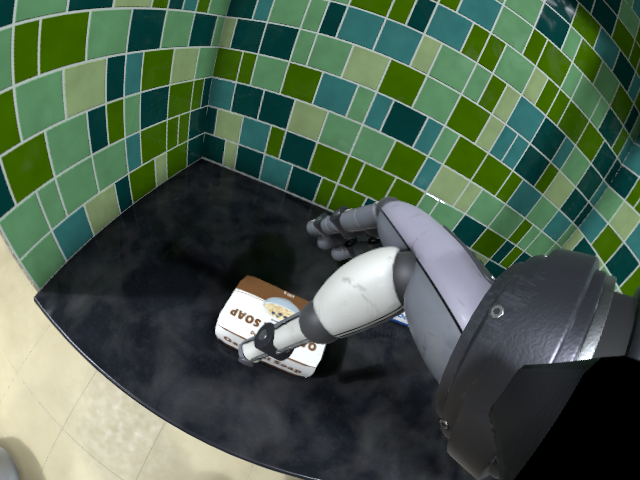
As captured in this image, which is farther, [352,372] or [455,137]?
[455,137]

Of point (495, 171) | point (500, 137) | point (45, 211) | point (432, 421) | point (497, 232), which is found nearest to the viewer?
point (45, 211)

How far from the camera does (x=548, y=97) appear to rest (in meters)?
0.199

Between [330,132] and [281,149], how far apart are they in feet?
0.265

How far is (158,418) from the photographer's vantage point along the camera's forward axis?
0.717m

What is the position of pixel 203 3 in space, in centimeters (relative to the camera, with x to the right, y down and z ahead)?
(-14.4, -29.2, 19.3)

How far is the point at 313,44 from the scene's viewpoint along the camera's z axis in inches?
10.14

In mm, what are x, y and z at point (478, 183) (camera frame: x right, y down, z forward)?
(226, -81, 308)

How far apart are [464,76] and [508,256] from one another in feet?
0.993

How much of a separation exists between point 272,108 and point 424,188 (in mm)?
246

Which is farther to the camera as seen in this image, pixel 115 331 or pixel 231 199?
pixel 231 199

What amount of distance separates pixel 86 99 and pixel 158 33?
107mm

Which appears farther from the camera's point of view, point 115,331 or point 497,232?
point 497,232

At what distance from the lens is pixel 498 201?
31.2cm

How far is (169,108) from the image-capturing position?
26.2 cm

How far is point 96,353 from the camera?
0.145m

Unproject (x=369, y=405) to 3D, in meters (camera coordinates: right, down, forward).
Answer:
(0.046, 0.155, 0.201)

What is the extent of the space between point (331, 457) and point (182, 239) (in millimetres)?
273

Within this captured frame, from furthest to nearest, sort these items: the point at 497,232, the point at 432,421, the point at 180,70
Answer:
1. the point at 497,232
2. the point at 180,70
3. the point at 432,421

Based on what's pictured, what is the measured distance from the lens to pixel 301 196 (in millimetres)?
403

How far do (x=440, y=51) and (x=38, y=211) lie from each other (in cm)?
46.2

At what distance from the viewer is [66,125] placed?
0.129 meters

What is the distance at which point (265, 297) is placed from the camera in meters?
0.216
